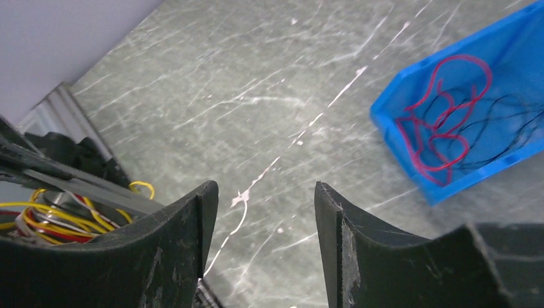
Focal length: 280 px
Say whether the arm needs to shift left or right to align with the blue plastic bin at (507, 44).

right

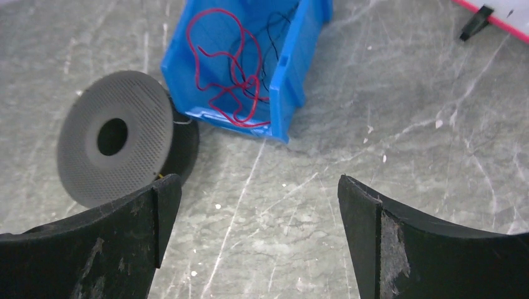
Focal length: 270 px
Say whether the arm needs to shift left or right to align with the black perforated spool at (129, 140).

left

